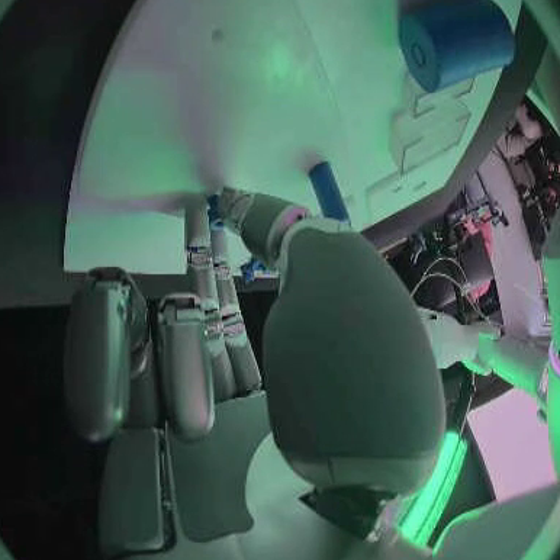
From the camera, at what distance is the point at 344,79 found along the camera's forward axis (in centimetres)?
7.9

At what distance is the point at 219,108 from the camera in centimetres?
7.1

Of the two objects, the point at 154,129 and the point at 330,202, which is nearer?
the point at 154,129

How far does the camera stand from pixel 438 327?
35.3 centimetres

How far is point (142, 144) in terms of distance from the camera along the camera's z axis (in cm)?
6.6

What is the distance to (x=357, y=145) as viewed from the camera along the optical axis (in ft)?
0.429

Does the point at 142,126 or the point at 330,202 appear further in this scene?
the point at 330,202

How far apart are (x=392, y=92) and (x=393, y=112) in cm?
1.9

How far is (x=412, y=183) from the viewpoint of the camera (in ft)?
0.698

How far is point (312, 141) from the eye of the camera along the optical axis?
11.3 cm

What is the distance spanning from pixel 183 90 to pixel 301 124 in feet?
0.214

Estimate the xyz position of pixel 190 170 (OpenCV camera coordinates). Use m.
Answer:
(-0.048, -0.049, 0.094)

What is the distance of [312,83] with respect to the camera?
0.077 meters

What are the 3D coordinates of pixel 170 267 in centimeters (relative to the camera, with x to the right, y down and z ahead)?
(-11.8, -1.1, 19.0)

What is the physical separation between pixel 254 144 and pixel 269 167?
0.074 ft

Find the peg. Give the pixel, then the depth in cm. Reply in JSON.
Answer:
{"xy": [328, 193], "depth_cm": 12.0}
